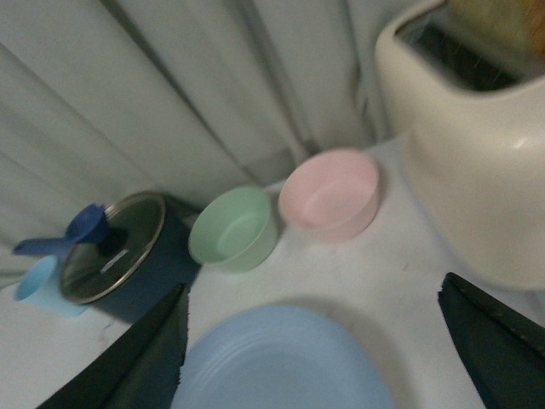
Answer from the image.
[request] how far should the hand go to the side and up or down to be in front of the light blue plate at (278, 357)
I need it in cm.
[reply] left: 0.3, down: 20.3
[request] Advance the TCP 9 cm along its approach direction: would it remain short of the light blue plate? Answer yes or no.
[reply] Yes
